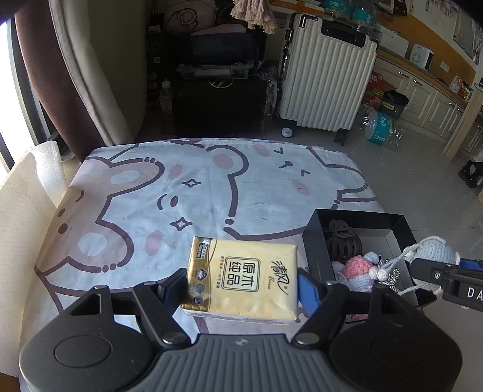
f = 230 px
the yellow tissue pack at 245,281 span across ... 2.5 in
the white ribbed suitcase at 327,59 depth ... 24.7 in
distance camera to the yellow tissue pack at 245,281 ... 4.9 in
